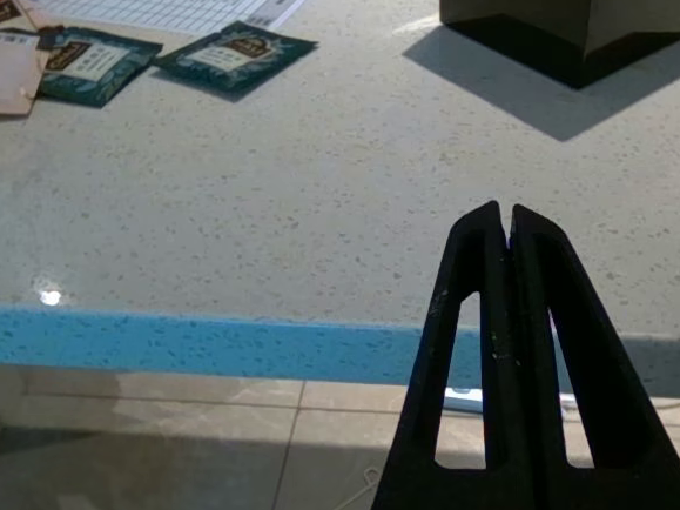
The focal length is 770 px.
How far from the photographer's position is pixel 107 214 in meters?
0.39

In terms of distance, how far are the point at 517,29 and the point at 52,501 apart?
1249mm

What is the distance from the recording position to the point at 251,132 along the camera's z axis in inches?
17.59

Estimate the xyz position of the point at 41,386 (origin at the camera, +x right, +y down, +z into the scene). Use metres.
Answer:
(-0.578, 0.257, 1.573)

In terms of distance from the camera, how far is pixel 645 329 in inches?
12.06

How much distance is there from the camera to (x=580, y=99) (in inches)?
17.91

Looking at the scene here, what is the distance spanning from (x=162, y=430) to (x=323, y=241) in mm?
1206

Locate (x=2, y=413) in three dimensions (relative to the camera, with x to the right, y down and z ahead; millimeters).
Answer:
(-633, 300, 1531)

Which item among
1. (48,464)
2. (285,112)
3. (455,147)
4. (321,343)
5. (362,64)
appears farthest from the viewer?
(48,464)

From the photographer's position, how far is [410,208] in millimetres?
382

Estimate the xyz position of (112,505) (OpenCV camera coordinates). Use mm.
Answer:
(-392, 436, 1378)

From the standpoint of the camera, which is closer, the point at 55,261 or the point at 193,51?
the point at 55,261

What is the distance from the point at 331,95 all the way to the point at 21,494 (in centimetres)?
121.6

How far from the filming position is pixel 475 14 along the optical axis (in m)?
0.51

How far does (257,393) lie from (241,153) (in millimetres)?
1125

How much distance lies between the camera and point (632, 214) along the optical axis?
1.205 ft

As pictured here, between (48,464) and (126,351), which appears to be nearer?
(126,351)

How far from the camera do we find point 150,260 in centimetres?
36.3

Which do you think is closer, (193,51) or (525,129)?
(525,129)

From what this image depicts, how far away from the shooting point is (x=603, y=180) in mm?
390

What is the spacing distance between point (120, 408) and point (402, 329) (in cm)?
131.9

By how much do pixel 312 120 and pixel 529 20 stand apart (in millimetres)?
152

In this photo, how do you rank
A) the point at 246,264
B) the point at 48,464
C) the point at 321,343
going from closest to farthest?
the point at 321,343
the point at 246,264
the point at 48,464
